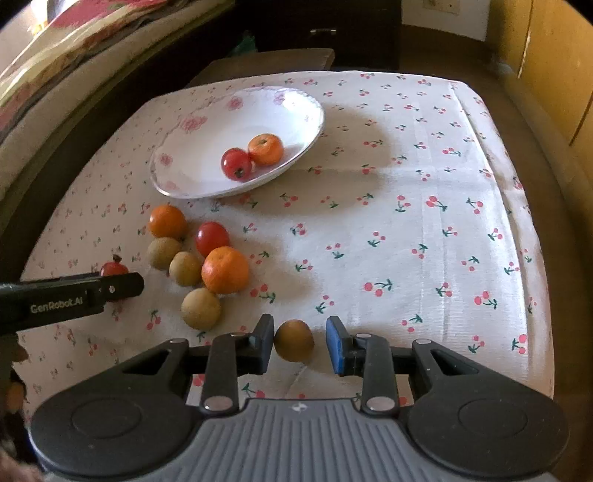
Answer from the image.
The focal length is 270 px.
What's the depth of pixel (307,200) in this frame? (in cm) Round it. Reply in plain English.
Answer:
23 centimeters, roughly.
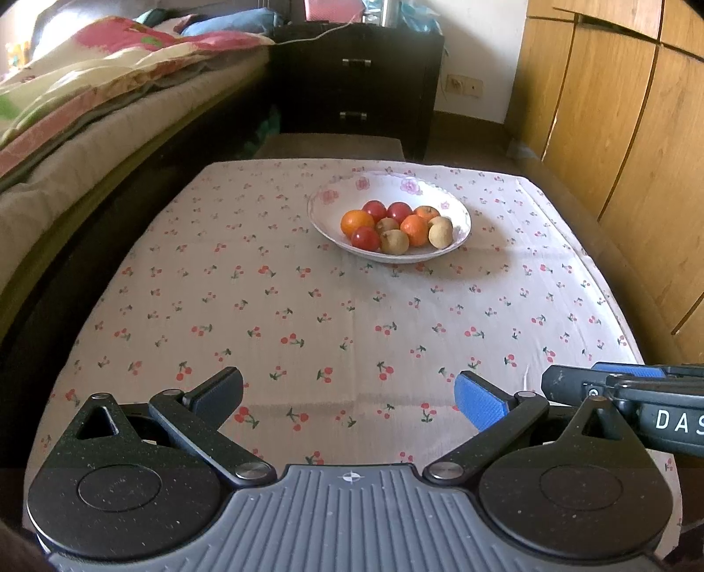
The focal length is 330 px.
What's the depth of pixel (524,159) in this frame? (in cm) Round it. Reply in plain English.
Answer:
119 centimeters, roughly.
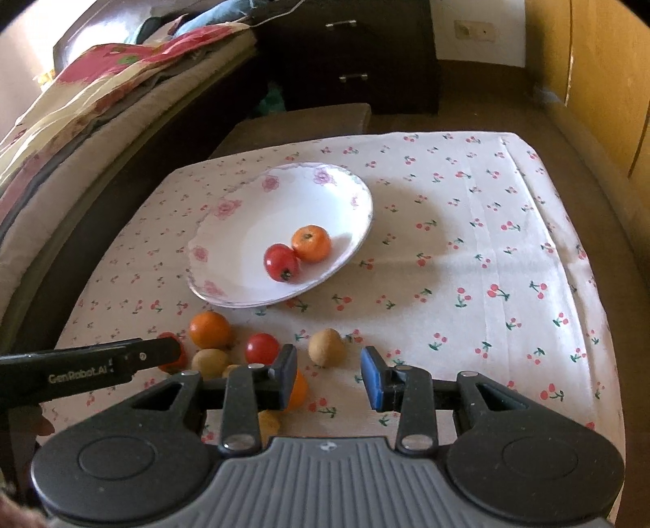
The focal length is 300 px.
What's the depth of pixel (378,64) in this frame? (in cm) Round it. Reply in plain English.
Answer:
79 centimeters, roughly.
